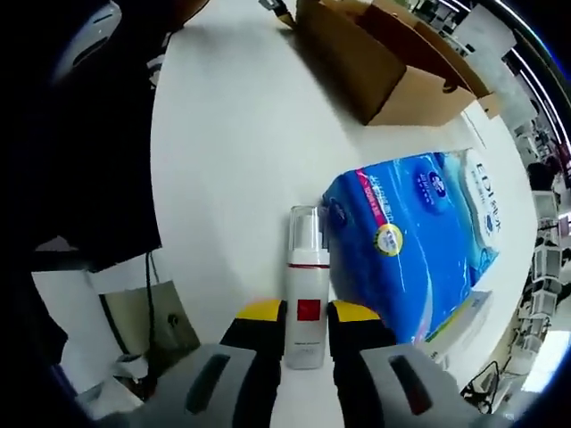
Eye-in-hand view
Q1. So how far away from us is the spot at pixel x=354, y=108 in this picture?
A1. 18.8 centimetres

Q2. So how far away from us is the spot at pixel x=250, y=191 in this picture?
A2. 15.6 centimetres

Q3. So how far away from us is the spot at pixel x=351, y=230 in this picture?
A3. 11.8 centimetres

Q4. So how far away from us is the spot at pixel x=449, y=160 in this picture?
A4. 12.5 centimetres

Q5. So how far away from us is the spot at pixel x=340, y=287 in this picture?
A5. 15.0 centimetres

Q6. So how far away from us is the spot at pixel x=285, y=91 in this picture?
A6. 18.1 centimetres

